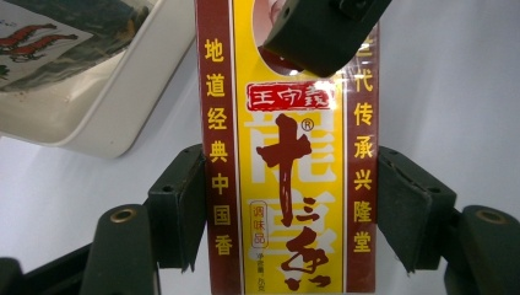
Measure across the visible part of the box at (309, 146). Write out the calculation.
True size ~ 5.1 cm
Opposite edges: (204, 146), (377, 146)
Size in the image = 377 - 204 = 173 px
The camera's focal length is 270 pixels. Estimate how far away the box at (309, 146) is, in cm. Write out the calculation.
Distance from the camera = focal length * true size / size in the image = 270 * 5.1 / 173 = 8.0 cm
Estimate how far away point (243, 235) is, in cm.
8.1
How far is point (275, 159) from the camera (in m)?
0.078
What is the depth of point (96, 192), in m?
0.216
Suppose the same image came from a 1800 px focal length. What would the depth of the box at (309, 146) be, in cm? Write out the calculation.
Distance from the camera = focal length * true size / size in the image = 1800 * 5.1 / 173 = 53.1 cm
